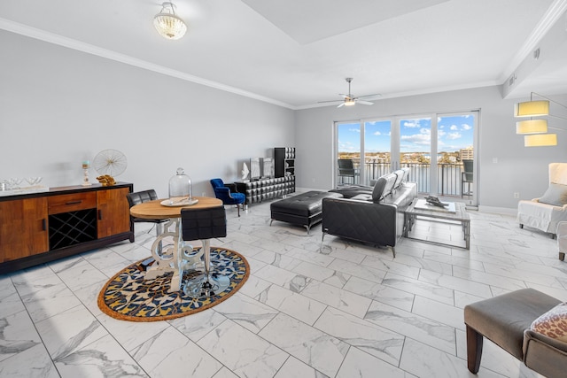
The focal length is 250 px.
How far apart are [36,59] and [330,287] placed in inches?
178

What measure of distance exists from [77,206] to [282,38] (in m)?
3.43

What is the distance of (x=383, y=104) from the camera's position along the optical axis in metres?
6.65

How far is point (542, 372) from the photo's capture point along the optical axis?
107 cm

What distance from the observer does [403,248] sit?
3.48 metres

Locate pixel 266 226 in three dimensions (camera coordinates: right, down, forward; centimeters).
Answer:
(-32, 69, 460)

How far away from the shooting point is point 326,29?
8.52 feet

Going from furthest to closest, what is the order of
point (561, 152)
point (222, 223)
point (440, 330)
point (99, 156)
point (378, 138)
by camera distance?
point (378, 138)
point (561, 152)
point (99, 156)
point (222, 223)
point (440, 330)

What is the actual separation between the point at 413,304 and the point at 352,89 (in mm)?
5146

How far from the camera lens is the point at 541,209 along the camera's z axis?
3.85 m

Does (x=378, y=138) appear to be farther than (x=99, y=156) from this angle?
Yes

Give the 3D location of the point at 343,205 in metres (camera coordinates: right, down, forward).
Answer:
(0.83, 0.23, 3.45)

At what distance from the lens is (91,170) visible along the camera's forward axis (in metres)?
3.73

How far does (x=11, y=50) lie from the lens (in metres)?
3.01

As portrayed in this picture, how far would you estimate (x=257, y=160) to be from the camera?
6449mm

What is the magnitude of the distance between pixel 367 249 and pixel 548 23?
11.1 ft

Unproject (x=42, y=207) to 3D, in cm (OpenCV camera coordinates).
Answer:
(-279, 22, 289)

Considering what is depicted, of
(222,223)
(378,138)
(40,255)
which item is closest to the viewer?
(222,223)

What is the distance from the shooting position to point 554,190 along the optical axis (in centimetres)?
390

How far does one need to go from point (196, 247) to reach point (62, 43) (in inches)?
129

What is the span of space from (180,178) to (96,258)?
1.72m

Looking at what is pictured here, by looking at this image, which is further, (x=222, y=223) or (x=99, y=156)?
(x=99, y=156)

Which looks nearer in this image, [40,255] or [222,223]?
[222,223]
